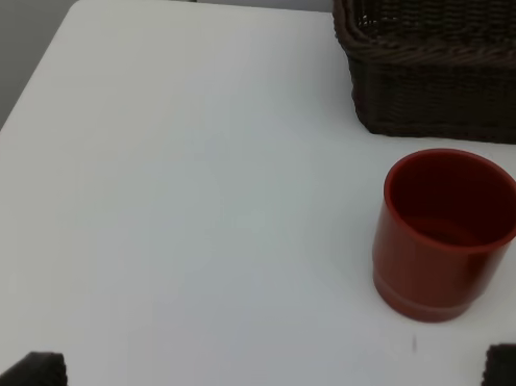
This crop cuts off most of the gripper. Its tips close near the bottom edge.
Could you estimate how far the dark basket @ (463, 49) is from the fingertips of the gripper? 368 mm
Could you estimate how far the red cup is from the fingertips of the gripper? 327 mm
